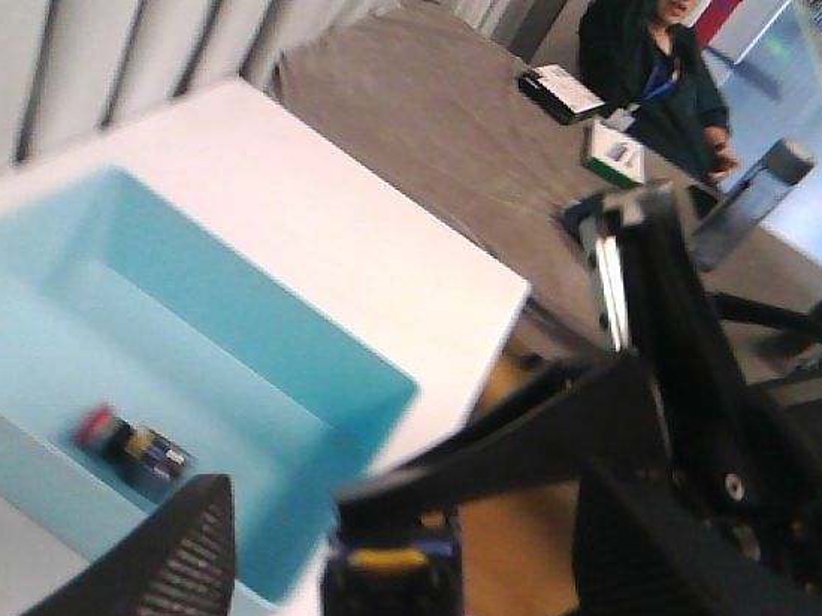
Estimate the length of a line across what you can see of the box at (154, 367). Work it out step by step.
Physical size ≈ 25.2 cm
Edge pixels: (42, 522), (236, 255)
Apparent size = √((236 - 42)² + (522 - 255)²) = 330 px
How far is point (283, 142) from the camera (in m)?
0.932
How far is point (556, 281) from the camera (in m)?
1.033
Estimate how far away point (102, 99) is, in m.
0.728
